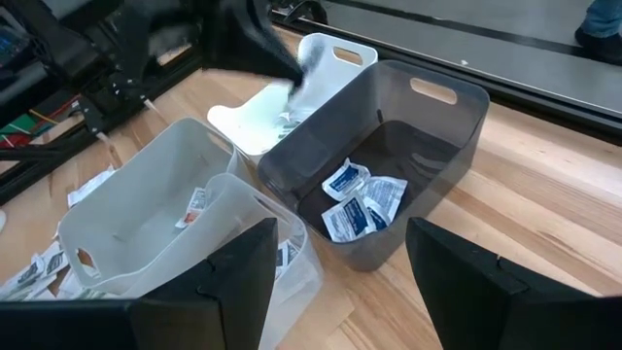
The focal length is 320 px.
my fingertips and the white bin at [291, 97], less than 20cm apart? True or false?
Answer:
false
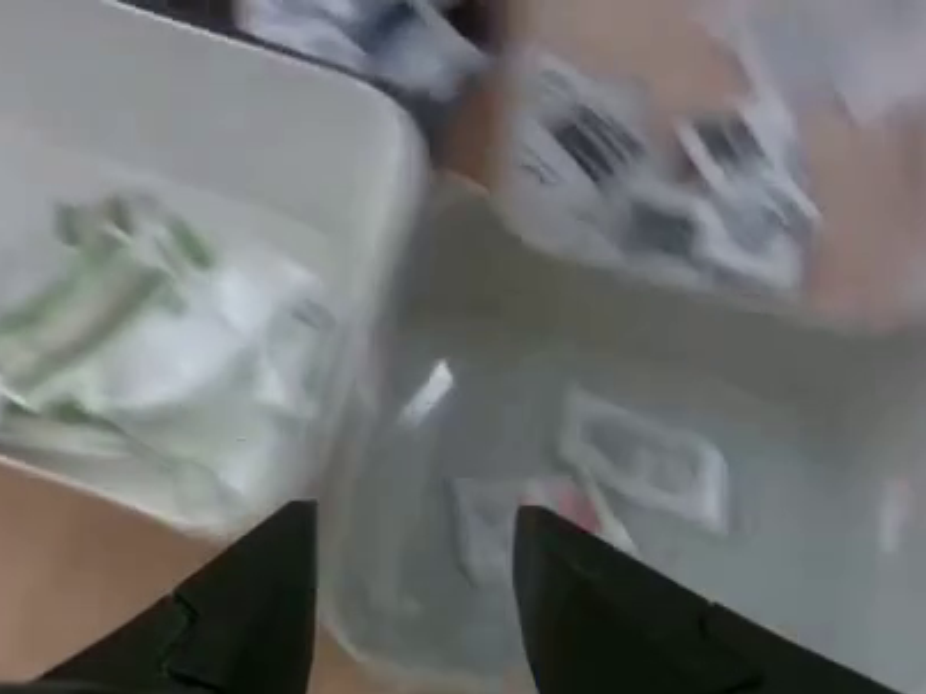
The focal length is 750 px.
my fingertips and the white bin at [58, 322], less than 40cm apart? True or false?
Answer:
true
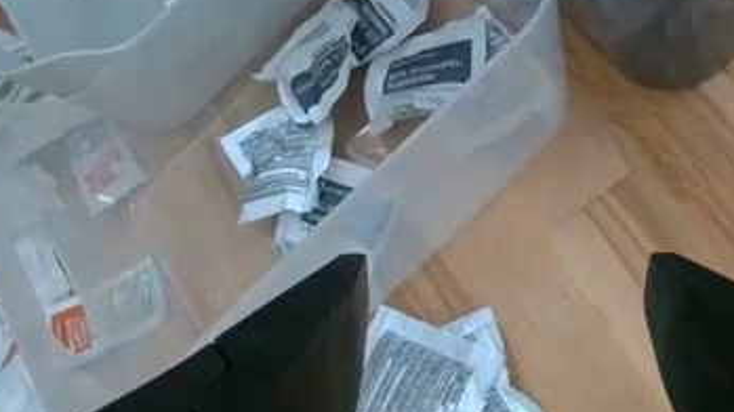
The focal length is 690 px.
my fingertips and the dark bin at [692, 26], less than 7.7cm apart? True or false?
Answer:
false
